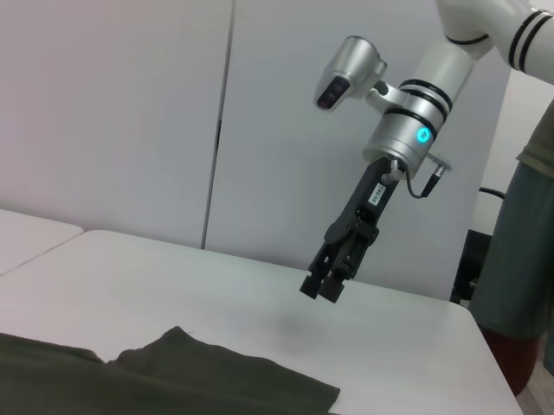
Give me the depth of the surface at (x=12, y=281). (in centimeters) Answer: 61.9 cm
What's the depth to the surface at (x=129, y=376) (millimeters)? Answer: 457 mm
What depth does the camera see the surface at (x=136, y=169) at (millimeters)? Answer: 821 mm
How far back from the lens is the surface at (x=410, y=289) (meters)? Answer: 0.815 m
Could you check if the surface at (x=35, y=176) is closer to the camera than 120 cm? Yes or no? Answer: yes
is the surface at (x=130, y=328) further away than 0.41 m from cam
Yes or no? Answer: yes
